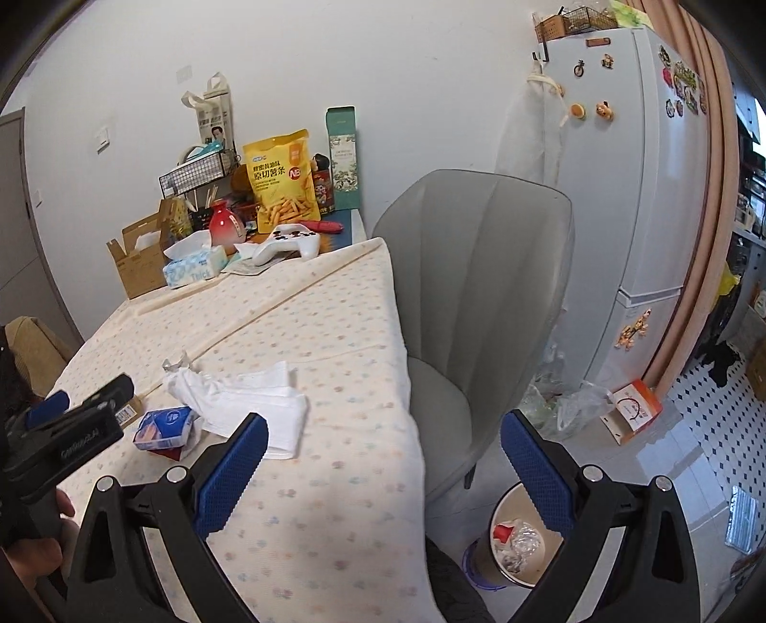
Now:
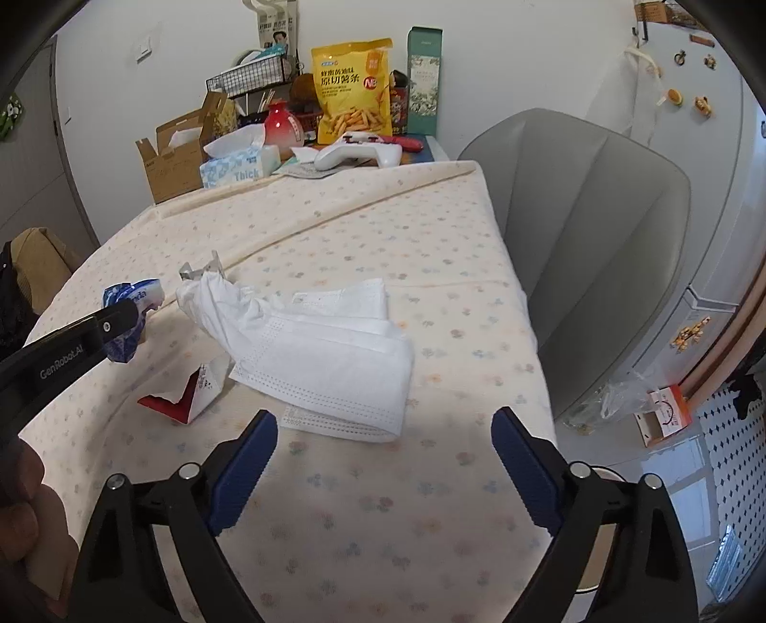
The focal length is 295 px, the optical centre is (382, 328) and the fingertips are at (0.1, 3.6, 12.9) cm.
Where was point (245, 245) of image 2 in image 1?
[204, 341]
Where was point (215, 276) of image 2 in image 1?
[187, 370]
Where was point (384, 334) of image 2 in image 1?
[287, 395]
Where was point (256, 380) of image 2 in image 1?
[217, 429]
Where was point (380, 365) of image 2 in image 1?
[283, 414]
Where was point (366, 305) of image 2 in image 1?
[278, 378]
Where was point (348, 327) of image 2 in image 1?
[266, 394]
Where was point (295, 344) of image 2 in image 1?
[237, 406]
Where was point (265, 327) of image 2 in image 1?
[220, 398]
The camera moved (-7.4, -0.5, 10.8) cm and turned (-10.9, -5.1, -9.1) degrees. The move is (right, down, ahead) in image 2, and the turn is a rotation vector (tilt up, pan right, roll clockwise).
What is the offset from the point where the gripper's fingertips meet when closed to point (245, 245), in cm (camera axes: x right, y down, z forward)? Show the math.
Match in image 1: (204, 341)
Lens distortion: too large to triangulate
Depth by eye ≈ 27.5 cm
Right of the camera ≈ -14.3 cm
Down from the camera ≈ -8.7 cm
Offset = (right, down, depth) - fingertips = (-14.3, -8.7, 27.5) - (0.1, 3.6, 12.9) = (-14.4, -12.3, 14.6) cm
If I closed now, would that point be between the fingertips? no
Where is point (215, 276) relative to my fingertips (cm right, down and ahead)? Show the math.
Match in image 1: (187, 370)
Lens distortion: too large to triangulate
Depth by eye ≈ 17.0 cm
Right of the camera ≈ -11.0 cm
Down from the camera ≈ -3.4 cm
Offset = (right, down, depth) - fingertips = (-11.0, -3.4, 17.0) - (0.1, 3.6, 12.9) = (-11.1, -7.0, 4.1) cm
If I closed now, would that point be between the fingertips? no
